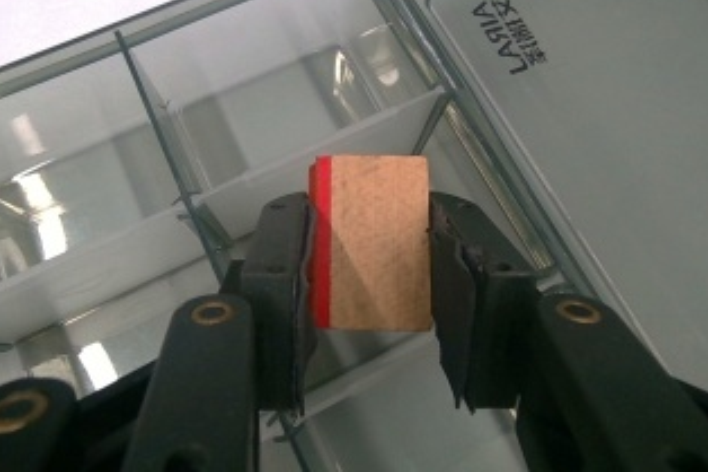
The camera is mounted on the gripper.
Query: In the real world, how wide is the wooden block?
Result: approximately 0.019 m
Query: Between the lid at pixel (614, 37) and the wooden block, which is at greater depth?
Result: the lid
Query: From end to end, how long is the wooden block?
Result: approximately 0.029 m
